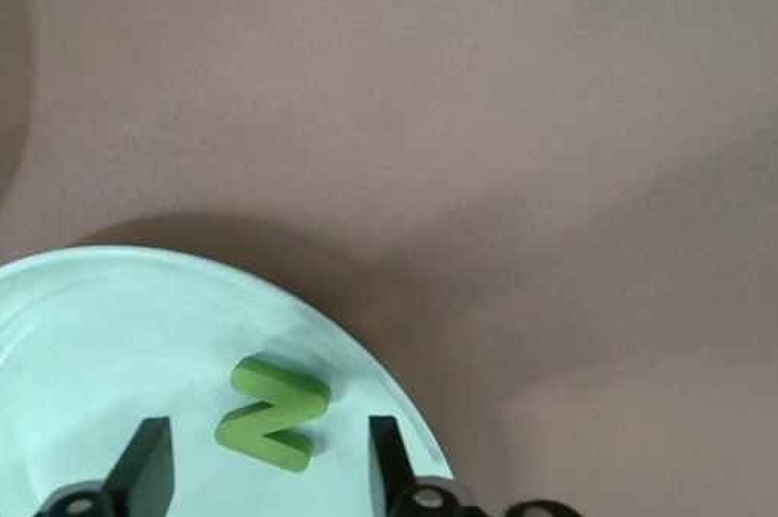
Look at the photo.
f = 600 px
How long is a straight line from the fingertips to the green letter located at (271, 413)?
About 1.0 in.
